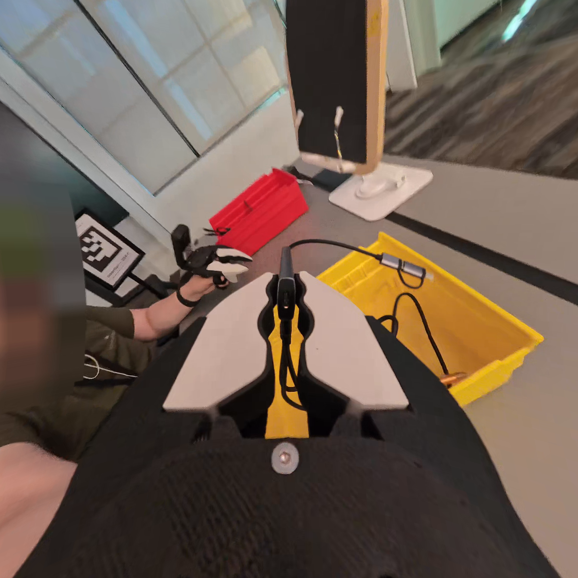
Point (11, 75) is how far from the camera, in metres?
Answer:
Approx. 2.04 m.
Of point (549, 326) and point (266, 31), which sits deeper in the scene?
Answer:
Point (266, 31).
is the camera less than 6 m away from point (236, 176)
Answer:
Yes.
If I'm looking through this camera, how far away is point (33, 557), in metres?
Answer:
Approx. 0.04 m.
How far does point (227, 386) lie from the point of view of this shot, in metres?
Answer:
Approx. 0.07 m.
Looking at this photo, what's the depth of point (32, 118), in metres?
Answer:
Approx. 2.15 m.
How far would I have to move to get from point (33, 557) to point (227, 386) in a straight line, in metres?
Answer:
Approx. 0.04 m.
what is distance between point (266, 31) and point (32, 118)
Measure in metres.
Answer:
Approx. 2.36 m.
